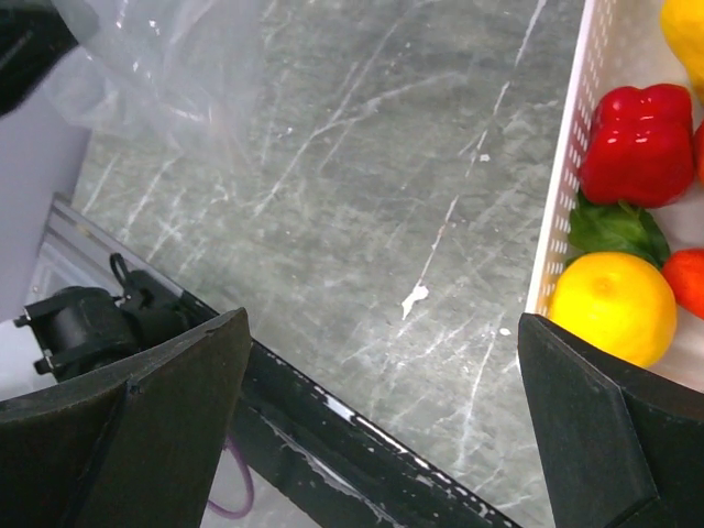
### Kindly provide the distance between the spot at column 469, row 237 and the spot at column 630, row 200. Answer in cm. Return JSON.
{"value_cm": 12.9}

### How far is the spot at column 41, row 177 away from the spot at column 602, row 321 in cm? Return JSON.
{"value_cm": 69.9}

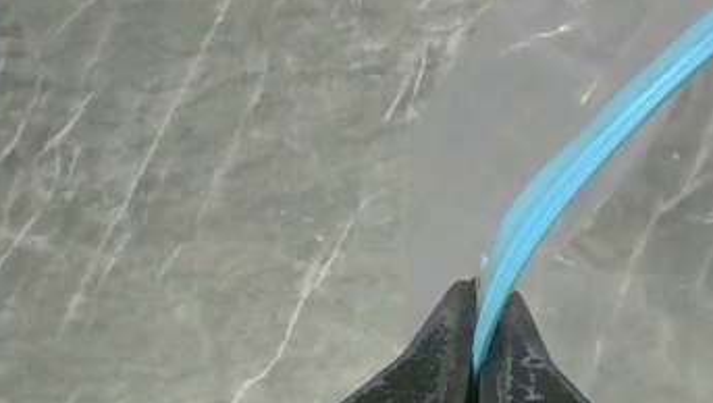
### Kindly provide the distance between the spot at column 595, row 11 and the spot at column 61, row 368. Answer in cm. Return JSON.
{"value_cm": 31.2}

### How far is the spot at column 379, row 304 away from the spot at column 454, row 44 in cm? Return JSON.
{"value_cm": 12.5}

